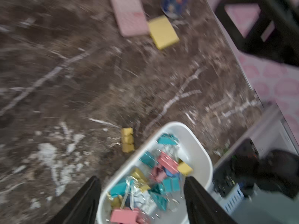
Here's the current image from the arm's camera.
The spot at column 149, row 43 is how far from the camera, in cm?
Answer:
36.3 cm
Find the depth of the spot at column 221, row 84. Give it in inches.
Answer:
17.3 in
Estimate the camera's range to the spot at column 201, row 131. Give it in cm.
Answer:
38.6 cm
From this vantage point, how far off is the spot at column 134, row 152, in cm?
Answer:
30.8 cm
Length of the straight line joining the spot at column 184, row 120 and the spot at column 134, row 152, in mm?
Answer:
167 mm
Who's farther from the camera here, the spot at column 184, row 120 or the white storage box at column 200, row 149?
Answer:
The spot at column 184, row 120
